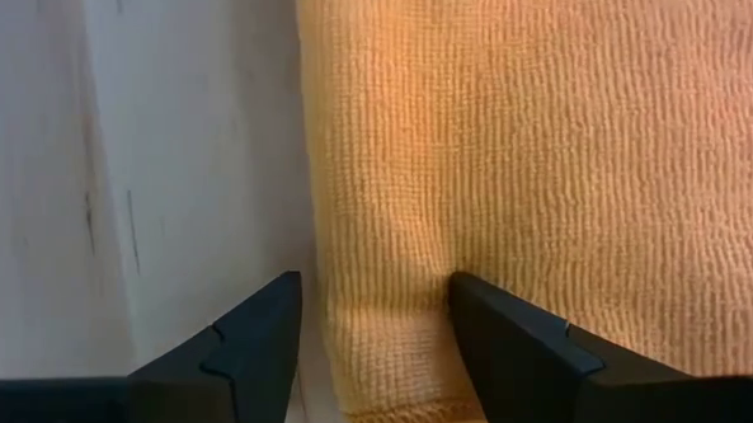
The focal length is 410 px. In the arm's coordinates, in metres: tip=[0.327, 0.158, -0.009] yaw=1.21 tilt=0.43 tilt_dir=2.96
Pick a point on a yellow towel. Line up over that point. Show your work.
Yellow towel: pixel (532, 118)
Where the gripper would land: (387, 288)
Offset right in the image ~ 0.036 m
Offset up in the image ~ 0.043 m
Image right, in the arm's axes = (cos(yaw), sin(yaw)) = (cos(1.21), sin(1.21)) = (0.353, 0.936)
Image up, in the arm's axes = (-sin(yaw), cos(yaw)) = (-0.936, 0.353)
Move = offset right * image right + offset up * image up = 0.036 * (0.353, 0.936) + 0.043 * (-0.936, 0.353) = (-0.028, 0.049) m
Target = tip + move = (0.327, 0.158) + (-0.028, 0.049) = (0.299, 0.207) m
Distance to move = sqrt((-0.028)**2 + 0.049**2) = 0.056 m
Lined up already (within 0.02 m)? 0.056 >= 0.02, so no
